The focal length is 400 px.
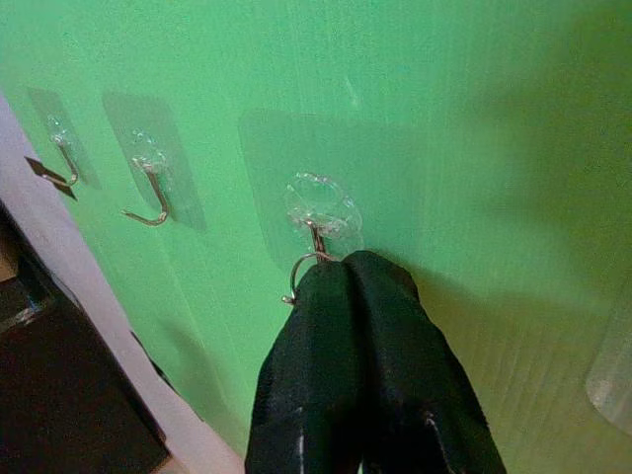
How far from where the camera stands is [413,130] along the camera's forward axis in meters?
0.073

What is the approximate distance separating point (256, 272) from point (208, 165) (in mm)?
41

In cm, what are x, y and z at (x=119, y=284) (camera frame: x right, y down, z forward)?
(-15.3, 4.2, 31.4)

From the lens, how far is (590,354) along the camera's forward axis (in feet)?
0.252

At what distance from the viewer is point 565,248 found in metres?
0.068

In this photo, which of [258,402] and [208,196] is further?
[208,196]

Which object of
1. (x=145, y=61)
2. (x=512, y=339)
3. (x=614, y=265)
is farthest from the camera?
(x=145, y=61)

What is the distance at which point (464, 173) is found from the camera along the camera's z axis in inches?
2.84

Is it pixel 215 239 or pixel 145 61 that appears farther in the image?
pixel 215 239

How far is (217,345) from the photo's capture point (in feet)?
0.718

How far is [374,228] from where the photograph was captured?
0.093 m

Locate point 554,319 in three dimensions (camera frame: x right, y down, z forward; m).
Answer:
(0.048, 0.017, 0.078)

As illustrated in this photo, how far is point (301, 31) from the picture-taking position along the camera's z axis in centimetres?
7.7

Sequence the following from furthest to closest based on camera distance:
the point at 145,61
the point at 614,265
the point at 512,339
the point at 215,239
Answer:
the point at 215,239 → the point at 145,61 → the point at 512,339 → the point at 614,265

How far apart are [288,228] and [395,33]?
62 mm

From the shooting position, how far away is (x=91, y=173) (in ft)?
0.681

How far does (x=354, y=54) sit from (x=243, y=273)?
9.6 centimetres

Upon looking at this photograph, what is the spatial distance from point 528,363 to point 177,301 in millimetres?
187

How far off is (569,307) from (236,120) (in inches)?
3.39

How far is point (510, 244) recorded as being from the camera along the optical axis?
75mm

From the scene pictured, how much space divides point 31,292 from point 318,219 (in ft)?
2.417

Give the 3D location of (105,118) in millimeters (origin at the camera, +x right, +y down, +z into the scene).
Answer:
(-82, -45, 156)
